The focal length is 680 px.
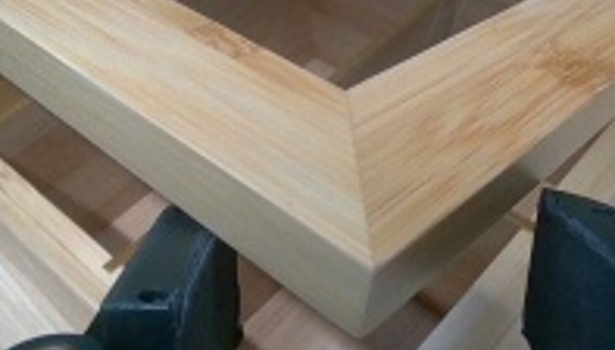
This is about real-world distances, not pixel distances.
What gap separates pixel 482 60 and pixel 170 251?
65mm

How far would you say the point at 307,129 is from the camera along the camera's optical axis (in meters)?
0.092

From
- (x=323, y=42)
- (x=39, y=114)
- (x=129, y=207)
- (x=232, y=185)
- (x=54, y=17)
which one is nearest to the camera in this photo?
(x=232, y=185)

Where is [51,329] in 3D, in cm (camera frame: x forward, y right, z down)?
(23.7, -9.0, 5.5)

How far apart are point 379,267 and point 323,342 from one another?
147 millimetres

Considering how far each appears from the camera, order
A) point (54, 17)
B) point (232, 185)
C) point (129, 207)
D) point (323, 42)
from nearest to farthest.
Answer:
point (232, 185)
point (54, 17)
point (129, 207)
point (323, 42)

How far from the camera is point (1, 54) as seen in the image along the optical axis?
0.129 meters

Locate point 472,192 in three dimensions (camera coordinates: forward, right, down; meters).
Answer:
(0.086, 0.021, 0.002)

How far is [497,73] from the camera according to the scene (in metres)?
0.114

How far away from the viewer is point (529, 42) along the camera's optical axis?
129mm

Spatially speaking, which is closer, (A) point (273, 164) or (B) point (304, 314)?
(A) point (273, 164)

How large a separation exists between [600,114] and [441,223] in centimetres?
5.5

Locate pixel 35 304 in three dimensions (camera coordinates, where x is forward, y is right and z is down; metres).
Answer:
(0.243, -0.098, 0.047)

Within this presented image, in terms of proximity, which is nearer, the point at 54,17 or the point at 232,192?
the point at 232,192

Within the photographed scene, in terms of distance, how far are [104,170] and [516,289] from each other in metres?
0.155

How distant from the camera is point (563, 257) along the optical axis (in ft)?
0.292

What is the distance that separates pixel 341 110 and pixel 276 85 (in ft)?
0.034

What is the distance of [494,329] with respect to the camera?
0.130 m

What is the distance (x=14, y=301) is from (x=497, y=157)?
0.210m

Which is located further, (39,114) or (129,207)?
(129,207)

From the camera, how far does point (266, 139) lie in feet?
0.296

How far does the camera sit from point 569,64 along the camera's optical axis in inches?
4.81

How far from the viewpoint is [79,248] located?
0.540 feet
